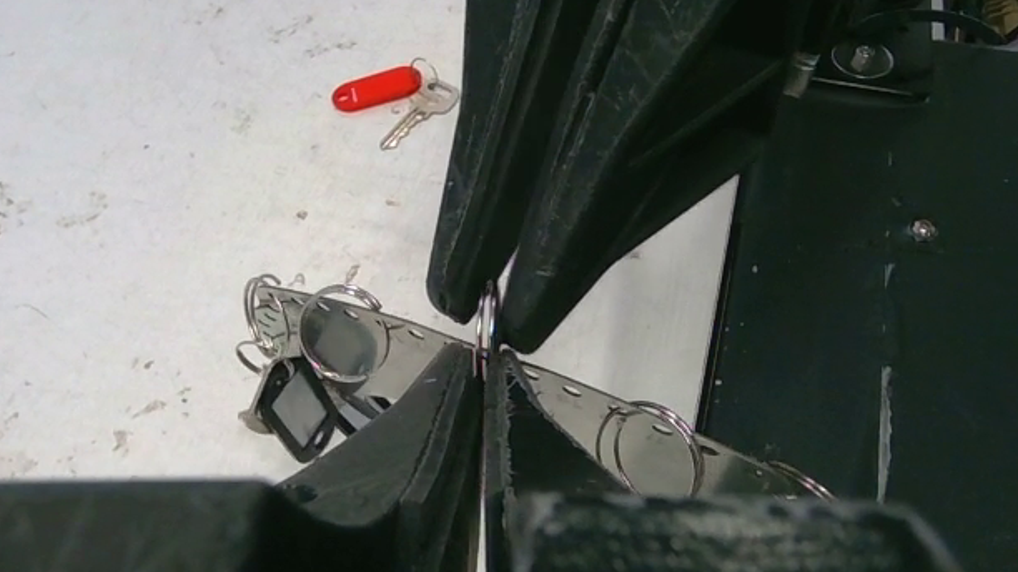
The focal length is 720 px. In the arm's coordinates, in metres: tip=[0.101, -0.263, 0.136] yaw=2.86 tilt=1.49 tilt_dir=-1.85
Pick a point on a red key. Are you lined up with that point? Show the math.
Red key: at (390, 85)
Where the gripper would land if it went straight down: (512, 533)
Gap right in the image ≈ -0.065 m
Gap up in the image ≈ 0.230 m
Image right, in the arm's axes = (cos(yaw), sin(yaw)) = (cos(2.86), sin(2.86)) = (-0.961, 0.278)
Image up, in the arm's axes = (-sin(yaw), cos(yaw)) = (-0.278, -0.961)
Move = gap right · image right + gap up · image up = -0.065 · (-0.961, 0.278) + 0.230 · (-0.278, -0.961) = (-0.001, -0.239) m
New position = tip + move = (0.101, -0.263) + (-0.001, -0.239) = (0.100, -0.502) m
Length of the move = √((-0.001)² + (-0.239)²) = 0.239 m
Lined up (within 0.02 m)? 0.239 ≥ 0.02, so no
